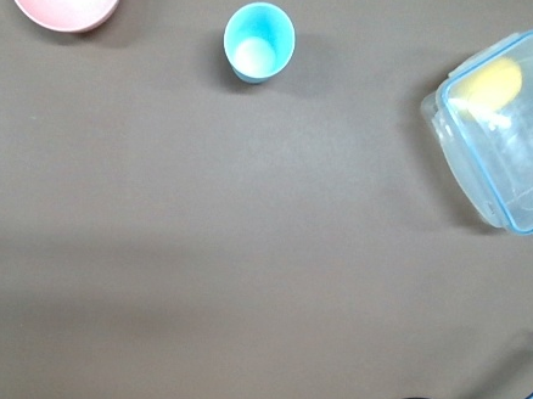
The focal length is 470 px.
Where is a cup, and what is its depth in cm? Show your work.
Pixel: (259, 39)
Opposite edges: (243, 8), (276, 73)
Size in pixels = sqrt((276 - 243)^2 + (73 - 8)^2) = 73 px
Real size ≈ 8.0 cm
Depth = focal length * real size / size in pixels = 470 * 8.0 / 73 = 51.5 cm
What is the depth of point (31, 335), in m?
0.65
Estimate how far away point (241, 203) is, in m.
0.60
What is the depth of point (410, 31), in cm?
56.0
